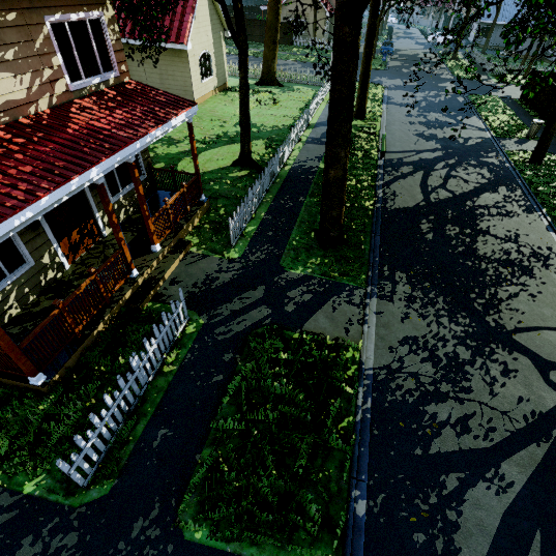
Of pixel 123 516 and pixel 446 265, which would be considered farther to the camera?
pixel 446 265

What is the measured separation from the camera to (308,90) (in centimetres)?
2718

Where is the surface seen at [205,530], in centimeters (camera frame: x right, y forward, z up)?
(-115, 522, -407)

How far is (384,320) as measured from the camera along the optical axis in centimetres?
884

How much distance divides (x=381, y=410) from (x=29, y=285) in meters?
8.66

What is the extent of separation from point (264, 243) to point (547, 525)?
9.50 metres

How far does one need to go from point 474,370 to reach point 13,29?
12237 mm

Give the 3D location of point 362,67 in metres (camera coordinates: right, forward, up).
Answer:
(5.30, 20.79, 12.89)

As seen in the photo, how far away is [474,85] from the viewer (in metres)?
32.3

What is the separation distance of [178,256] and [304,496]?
7226 mm

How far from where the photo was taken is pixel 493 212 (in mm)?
13434

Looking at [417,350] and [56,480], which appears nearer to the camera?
[56,480]

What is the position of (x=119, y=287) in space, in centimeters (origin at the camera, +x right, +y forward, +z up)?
(-403, 877, -26)

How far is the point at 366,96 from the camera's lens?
2167 cm

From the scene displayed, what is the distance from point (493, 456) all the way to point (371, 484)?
101 inches

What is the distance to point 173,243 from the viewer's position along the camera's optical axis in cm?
1052

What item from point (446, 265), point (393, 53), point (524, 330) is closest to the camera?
point (524, 330)

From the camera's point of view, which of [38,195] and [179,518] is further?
[38,195]

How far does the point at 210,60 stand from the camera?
23.3 meters

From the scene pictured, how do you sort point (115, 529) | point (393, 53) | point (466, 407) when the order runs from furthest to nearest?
point (393, 53) → point (466, 407) → point (115, 529)

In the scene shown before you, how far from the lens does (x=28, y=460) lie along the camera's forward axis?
5956mm

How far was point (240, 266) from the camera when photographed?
10262mm

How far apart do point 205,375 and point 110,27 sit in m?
9.48
